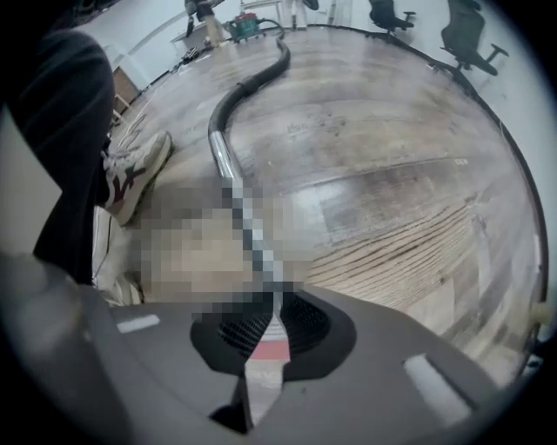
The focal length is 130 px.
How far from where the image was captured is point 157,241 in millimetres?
214

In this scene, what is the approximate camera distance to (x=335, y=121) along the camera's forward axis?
0.212 meters

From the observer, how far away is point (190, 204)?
0.724ft

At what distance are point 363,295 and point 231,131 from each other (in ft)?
1.239

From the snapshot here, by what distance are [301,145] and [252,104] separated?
20.3 centimetres

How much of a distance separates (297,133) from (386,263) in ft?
0.835

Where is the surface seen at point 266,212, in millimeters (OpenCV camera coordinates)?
(-16, -7, 177)

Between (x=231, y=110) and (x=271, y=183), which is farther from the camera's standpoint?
(x=231, y=110)

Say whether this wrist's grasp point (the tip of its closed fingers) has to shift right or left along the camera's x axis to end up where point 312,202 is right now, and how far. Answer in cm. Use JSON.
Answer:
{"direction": "right", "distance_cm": 5.4}

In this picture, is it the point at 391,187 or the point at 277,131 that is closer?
the point at 391,187

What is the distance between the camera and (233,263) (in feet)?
0.566

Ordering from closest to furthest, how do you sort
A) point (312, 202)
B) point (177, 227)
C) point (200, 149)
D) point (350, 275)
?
point (350, 275) → point (312, 202) → point (177, 227) → point (200, 149)

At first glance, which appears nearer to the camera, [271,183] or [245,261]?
[245,261]

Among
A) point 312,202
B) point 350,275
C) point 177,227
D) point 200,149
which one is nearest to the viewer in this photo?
point 350,275

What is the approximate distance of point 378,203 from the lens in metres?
0.161

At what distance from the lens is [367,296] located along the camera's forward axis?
0.442 ft

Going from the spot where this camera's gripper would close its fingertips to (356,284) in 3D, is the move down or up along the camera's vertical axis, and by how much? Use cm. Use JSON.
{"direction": "down", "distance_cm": 3.2}

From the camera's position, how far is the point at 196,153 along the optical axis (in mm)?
258

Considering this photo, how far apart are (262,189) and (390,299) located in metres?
0.241

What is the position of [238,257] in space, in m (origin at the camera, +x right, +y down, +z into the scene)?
(-0.056, 0.055, 0.174)

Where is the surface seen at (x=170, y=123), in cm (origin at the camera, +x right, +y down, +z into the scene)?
(-41.4, -36.0, 35.1)

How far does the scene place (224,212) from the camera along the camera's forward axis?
0.190 m

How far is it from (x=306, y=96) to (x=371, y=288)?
402 millimetres

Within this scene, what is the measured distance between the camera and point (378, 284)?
0.136 metres

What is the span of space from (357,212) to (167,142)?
44.6 cm

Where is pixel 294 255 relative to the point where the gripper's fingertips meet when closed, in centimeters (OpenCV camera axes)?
(2.8, -0.5, 5.9)

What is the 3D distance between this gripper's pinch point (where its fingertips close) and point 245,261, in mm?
70
